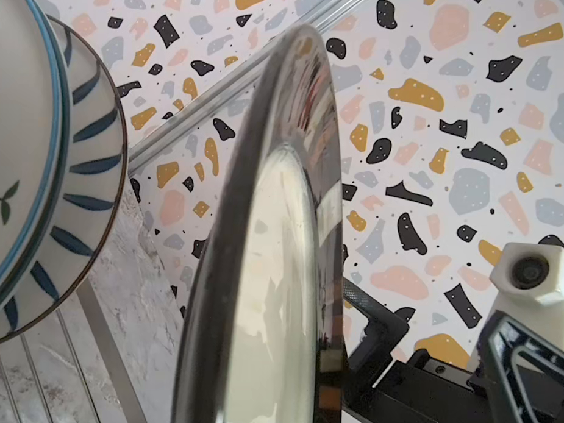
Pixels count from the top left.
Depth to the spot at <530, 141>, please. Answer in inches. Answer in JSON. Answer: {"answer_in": 26.0}
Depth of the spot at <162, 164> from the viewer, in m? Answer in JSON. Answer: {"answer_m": 0.746}
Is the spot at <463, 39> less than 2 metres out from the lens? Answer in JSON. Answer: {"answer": true}
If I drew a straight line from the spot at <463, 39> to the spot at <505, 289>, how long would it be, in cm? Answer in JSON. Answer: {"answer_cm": 50.5}
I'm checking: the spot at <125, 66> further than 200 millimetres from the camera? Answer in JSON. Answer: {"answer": true}
